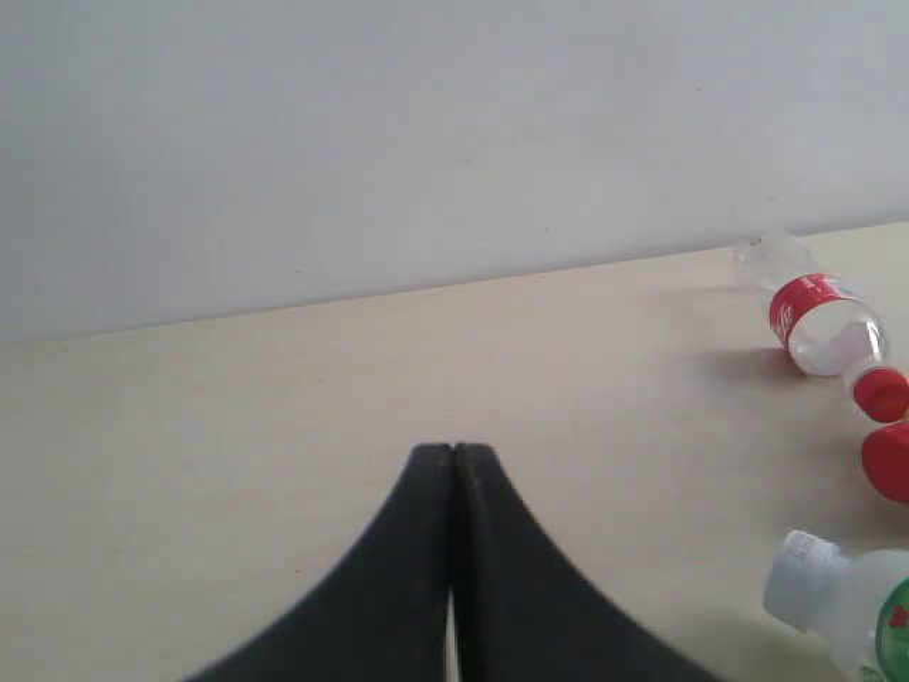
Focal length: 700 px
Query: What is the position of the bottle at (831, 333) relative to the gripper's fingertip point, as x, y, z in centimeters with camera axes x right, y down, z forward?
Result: (25.5, -1.6, 35.7)
